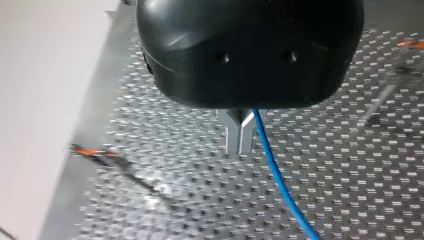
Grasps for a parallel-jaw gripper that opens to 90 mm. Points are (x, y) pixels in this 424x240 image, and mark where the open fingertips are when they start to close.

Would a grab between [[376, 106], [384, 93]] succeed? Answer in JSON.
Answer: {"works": false, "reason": "too_narrow"}

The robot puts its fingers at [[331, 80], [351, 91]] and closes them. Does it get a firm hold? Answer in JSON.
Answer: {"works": false, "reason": "misses"}

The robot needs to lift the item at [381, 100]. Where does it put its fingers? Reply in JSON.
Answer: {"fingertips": [[370, 93], [391, 106]]}

